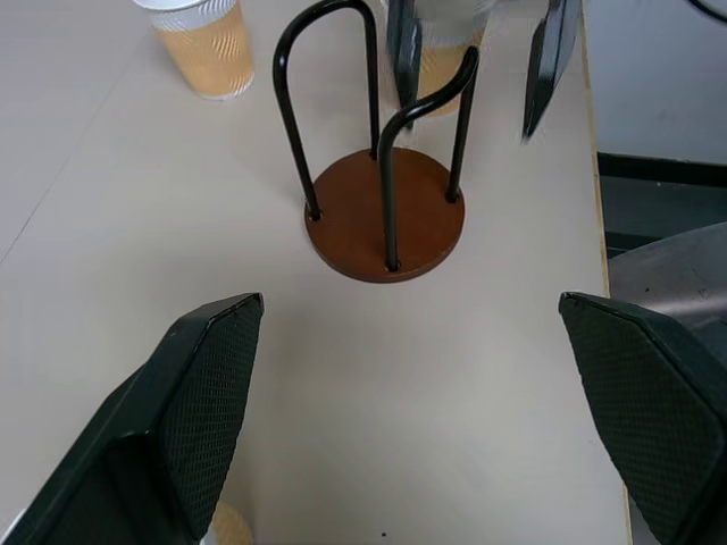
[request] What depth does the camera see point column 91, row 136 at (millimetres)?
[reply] About 356mm
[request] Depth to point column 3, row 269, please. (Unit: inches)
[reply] About 12.0in
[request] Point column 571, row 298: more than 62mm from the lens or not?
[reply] Yep
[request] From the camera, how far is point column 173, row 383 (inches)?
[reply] About 2.5in
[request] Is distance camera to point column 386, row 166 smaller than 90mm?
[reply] Nope
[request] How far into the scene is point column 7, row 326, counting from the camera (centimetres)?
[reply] About 28.4cm
